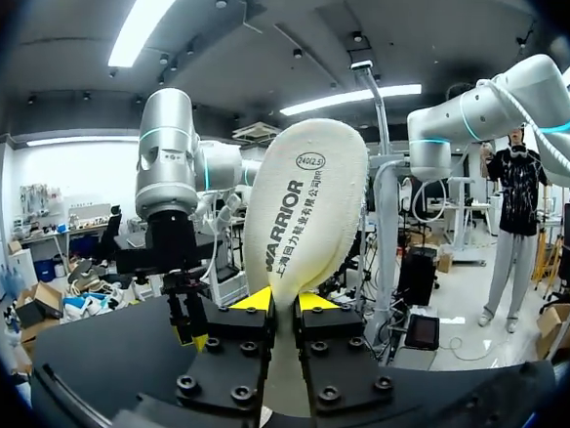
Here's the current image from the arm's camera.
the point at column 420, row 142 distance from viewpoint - 0.42 m
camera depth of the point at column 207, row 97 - 3.80 m
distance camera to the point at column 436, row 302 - 1.49 m
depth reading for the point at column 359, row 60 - 2.77 m
